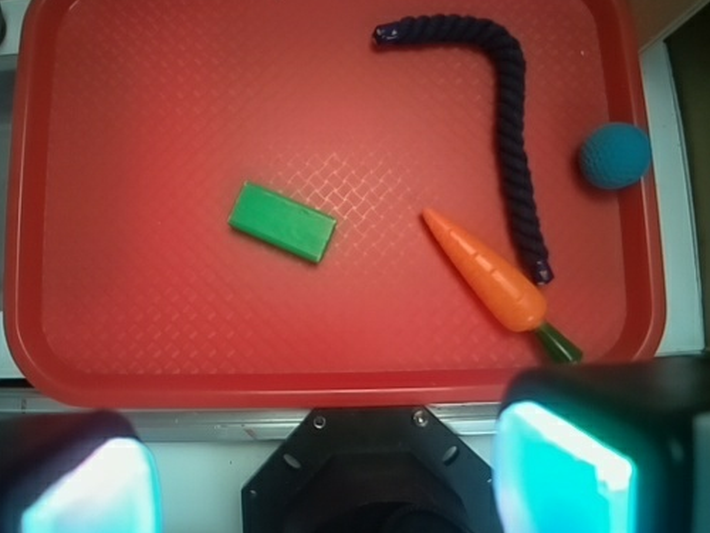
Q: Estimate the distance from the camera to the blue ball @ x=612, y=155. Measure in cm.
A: roughly 29.0 cm
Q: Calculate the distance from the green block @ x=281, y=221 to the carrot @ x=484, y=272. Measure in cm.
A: roughly 12.8 cm
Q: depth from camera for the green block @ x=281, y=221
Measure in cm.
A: roughly 28.5 cm
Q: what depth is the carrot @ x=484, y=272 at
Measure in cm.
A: roughly 28.9 cm
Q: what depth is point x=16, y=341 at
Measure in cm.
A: roughly 26.2 cm
